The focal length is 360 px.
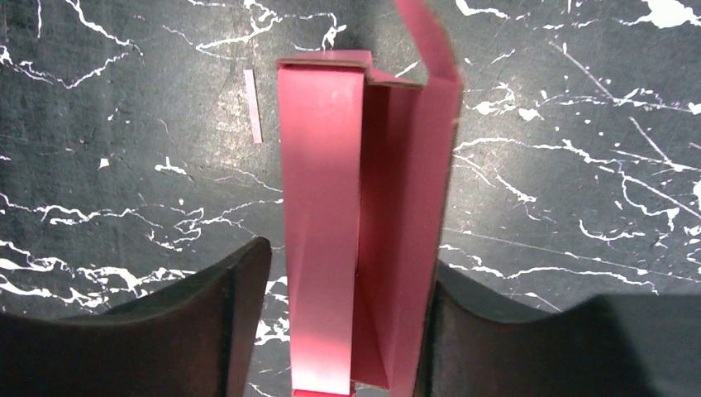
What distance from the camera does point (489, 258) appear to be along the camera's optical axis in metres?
0.210

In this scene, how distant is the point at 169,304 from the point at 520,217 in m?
0.181

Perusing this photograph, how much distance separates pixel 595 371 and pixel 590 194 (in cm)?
18.9

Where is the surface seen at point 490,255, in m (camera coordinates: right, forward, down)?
(0.081, 0.209, 0.031)

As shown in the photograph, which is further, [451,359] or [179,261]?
[179,261]

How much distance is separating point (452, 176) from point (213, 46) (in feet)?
0.436

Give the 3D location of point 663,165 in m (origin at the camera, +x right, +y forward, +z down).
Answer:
(0.164, 0.186, -0.020)

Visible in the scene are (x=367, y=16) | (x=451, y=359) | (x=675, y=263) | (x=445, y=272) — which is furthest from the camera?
(x=675, y=263)

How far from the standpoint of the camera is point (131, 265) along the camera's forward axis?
0.700 ft

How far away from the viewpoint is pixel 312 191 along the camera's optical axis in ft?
0.324

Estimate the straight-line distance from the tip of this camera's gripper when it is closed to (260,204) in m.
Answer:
0.065

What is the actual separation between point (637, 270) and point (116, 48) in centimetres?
30.6

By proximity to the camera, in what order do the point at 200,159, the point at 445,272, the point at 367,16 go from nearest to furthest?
the point at 445,272
the point at 367,16
the point at 200,159

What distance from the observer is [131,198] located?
0.196m

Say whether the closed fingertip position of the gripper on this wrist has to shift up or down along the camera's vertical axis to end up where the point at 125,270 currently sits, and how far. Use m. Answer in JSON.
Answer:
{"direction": "down", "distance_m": 0.024}

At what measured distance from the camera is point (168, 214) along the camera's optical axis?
199 mm

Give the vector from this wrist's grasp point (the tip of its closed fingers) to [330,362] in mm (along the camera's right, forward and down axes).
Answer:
(1, -28, 37)

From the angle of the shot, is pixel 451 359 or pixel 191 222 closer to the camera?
pixel 451 359

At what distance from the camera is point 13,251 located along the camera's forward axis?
20.9 cm

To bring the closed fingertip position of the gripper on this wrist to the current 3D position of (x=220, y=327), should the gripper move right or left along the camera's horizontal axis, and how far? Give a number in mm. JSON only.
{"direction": "left", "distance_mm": 25}

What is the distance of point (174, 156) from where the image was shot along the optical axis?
0.609 feet

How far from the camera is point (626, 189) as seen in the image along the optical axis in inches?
7.55

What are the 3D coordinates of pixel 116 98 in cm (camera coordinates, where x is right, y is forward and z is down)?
(-11.5, 17.4, -5.1)

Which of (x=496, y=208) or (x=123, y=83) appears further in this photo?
(x=496, y=208)

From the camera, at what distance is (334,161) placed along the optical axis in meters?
0.094

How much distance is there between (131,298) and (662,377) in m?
0.258

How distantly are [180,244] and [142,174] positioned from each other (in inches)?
1.75
